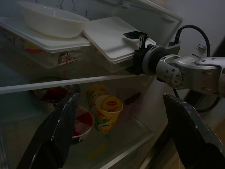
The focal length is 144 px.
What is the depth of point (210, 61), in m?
0.219
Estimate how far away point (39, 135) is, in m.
0.066
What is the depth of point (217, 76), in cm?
20.5
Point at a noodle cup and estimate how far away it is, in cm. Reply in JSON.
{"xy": [108, 112], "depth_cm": 40.5}
